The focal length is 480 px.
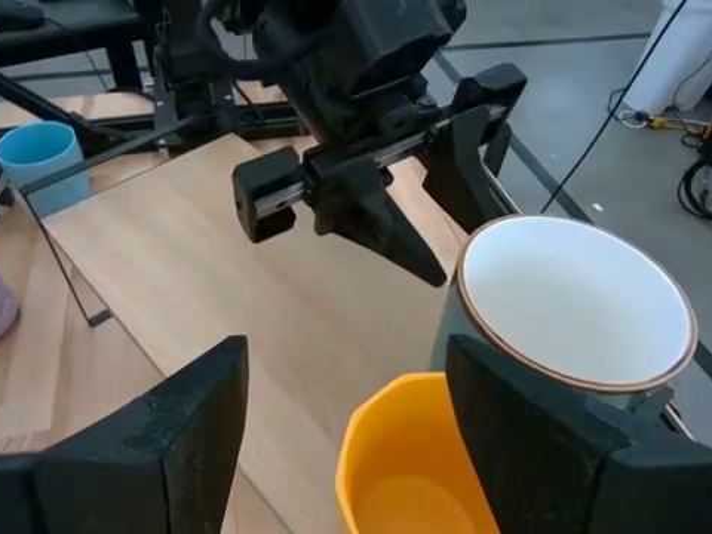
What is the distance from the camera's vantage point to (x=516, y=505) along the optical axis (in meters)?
0.081

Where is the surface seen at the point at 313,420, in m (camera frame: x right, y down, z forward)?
(-0.026, 0.092, 0.287)

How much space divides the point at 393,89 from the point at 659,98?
2.801 m

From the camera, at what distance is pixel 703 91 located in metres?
2.605

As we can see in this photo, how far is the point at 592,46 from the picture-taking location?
3.307 meters

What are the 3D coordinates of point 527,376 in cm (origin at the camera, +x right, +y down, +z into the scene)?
(2.9, 1.9, 8.7)

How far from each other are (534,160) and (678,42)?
2.805 ft

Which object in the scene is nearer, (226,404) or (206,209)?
(226,404)

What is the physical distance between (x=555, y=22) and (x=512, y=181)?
2070mm

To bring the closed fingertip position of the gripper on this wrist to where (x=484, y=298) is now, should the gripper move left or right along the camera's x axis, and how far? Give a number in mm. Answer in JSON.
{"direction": "right", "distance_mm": 54}

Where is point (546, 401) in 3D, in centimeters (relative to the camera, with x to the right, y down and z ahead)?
(2.9, 2.0, 7.6)

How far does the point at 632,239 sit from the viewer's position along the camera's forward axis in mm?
1971

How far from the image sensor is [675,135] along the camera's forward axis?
2556 mm

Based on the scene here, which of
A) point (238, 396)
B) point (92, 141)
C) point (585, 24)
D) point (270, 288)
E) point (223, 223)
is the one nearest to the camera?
point (238, 396)

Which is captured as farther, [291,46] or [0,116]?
[0,116]

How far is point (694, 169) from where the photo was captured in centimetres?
215.9

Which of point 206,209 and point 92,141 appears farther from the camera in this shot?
point 92,141

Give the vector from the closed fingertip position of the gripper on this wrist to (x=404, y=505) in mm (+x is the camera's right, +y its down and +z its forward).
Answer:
(25, 103, 141)

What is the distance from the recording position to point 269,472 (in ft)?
0.860

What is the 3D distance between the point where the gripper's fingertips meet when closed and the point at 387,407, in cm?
9.7

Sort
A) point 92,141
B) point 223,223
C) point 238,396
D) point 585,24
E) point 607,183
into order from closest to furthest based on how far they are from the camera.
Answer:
point 238,396, point 223,223, point 92,141, point 607,183, point 585,24

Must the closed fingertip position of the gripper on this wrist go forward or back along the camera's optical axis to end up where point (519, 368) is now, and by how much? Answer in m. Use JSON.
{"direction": "back", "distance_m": 0.020}

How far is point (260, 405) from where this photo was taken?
0.288 m

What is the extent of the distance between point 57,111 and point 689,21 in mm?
2682

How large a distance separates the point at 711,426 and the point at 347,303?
5.149 ft

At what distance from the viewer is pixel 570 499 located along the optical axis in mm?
68

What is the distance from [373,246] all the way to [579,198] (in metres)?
2.093
